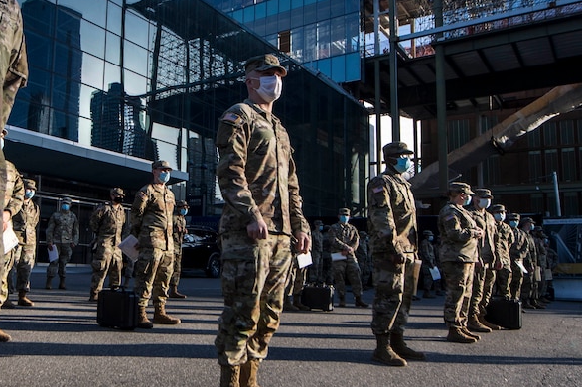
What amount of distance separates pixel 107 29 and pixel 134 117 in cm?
361

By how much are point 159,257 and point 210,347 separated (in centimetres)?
183

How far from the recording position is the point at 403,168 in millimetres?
6467

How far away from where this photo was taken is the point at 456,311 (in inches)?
290

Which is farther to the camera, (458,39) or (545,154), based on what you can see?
(545,154)

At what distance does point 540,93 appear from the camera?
37.5 meters

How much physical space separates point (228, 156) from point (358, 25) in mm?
31524

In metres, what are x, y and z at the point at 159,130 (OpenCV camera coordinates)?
(-5.52, -2.63, 24.69)

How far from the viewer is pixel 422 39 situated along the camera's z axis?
2869cm

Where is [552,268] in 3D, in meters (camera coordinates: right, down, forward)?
(6.03, 1.80, 16.28)

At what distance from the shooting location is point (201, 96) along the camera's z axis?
27495mm

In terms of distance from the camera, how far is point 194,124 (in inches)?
1056

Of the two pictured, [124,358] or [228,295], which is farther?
[124,358]

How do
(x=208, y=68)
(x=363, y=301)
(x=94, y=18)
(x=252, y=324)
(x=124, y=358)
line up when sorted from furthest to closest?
(x=208, y=68) > (x=94, y=18) > (x=363, y=301) > (x=124, y=358) > (x=252, y=324)

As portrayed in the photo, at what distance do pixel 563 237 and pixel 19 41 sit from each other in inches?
701

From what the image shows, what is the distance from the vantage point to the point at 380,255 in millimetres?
5894

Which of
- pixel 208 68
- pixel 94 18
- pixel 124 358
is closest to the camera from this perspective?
pixel 124 358

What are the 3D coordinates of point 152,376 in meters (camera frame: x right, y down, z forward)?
(-0.96, 1.26, 4.08)

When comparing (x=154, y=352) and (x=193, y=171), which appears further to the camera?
(x=193, y=171)

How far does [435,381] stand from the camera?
464cm

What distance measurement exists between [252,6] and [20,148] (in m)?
23.6

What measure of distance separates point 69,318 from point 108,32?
18214mm

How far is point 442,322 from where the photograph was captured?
9.37m
